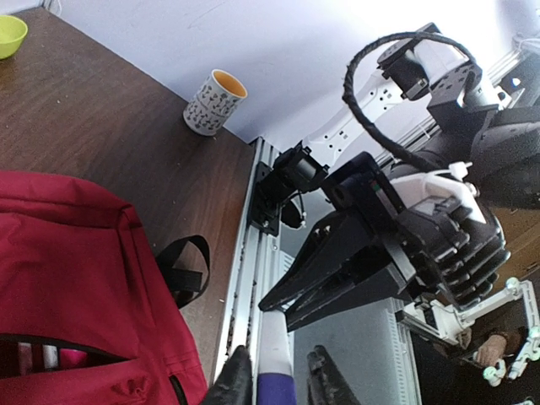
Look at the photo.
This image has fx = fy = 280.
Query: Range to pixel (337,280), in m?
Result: 0.160 meters.
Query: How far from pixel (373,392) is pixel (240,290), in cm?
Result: 34.6 centimeters.
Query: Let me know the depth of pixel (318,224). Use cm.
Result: 19.8 centimeters.
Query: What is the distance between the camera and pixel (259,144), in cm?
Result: 71.8 centimeters.
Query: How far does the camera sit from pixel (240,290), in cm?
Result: 41.4 centimeters.
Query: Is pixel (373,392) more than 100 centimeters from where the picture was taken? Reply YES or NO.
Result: NO.
